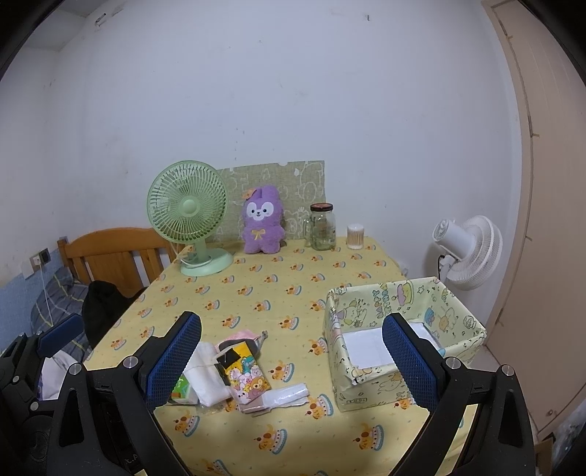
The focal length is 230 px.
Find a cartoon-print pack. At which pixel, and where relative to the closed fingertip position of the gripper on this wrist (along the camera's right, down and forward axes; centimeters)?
[245,373], offset (-6.0, 12.1, 12.8)

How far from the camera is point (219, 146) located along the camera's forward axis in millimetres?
701

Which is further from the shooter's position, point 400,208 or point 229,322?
point 400,208

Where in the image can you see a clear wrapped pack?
[284, 394]

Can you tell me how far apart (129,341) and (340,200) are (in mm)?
756

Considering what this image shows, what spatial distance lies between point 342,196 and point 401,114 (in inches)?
15.51

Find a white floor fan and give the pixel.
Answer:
(467, 252)

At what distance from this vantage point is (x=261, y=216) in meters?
0.702

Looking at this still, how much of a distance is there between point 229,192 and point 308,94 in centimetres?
44.6

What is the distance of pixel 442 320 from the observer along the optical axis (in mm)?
288

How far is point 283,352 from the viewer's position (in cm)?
34.5

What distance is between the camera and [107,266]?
0.860 metres

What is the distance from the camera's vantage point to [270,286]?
542 mm

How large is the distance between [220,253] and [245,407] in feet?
1.770

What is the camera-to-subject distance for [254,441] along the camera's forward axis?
199 mm

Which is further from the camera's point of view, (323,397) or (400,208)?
(400,208)

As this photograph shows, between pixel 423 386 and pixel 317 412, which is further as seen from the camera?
pixel 317 412

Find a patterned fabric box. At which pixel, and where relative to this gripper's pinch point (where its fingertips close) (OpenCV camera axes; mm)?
(370,349), offset (122, 117, 184)

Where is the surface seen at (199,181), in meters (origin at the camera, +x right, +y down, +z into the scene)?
(-0.227, -0.172, 0.505)

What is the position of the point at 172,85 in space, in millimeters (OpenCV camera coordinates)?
(-450, -625, 594)

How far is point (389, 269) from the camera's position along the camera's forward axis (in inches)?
22.29
